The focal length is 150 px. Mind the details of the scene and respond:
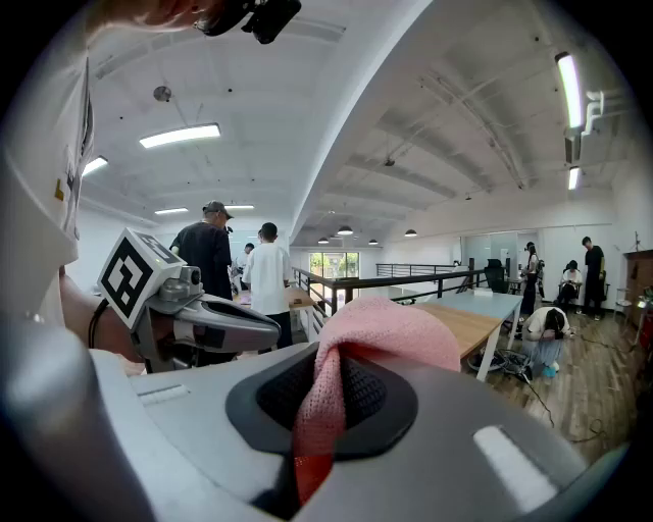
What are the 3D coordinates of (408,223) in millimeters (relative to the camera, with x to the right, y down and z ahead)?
(4013, -1968, 6875)

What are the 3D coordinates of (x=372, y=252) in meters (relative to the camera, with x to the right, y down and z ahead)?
(2.290, -0.573, 7.395)

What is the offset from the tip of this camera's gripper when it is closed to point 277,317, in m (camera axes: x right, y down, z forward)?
(-0.476, 0.471, 1.312)

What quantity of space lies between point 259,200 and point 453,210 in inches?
288.99

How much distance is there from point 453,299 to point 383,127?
2.951 metres

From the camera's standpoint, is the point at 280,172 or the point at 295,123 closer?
the point at 295,123

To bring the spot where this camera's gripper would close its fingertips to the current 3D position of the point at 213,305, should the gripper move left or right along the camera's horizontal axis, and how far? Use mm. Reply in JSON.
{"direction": "left", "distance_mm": 125}

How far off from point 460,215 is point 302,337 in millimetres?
6652

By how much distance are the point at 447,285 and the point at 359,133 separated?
490.7 cm

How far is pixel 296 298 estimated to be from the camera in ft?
6.087

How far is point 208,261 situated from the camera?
3.316 ft

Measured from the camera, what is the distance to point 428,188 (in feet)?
13.923

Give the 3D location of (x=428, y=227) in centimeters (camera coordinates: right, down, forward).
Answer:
(448.9, -160.0, 599.8)

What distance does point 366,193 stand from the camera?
5.055m

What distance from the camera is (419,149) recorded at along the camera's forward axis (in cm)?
273.6

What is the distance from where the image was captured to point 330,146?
44.89 inches

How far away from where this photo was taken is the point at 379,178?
4.198m

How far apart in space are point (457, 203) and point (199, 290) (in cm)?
723.7

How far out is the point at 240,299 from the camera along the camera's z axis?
5.539 feet

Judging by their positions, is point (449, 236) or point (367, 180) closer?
point (367, 180)

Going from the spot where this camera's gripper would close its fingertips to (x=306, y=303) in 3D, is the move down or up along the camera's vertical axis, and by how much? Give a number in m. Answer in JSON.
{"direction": "down", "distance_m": 0.382}

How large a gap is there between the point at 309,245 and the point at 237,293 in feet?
16.733

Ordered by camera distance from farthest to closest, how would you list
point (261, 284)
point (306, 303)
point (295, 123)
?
point (295, 123) > point (306, 303) > point (261, 284)

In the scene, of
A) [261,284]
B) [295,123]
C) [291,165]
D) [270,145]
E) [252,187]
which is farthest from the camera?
[252,187]

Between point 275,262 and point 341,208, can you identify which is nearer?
point 275,262

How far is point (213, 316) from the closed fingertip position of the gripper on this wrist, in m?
0.104

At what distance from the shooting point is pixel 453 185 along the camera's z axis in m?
3.971
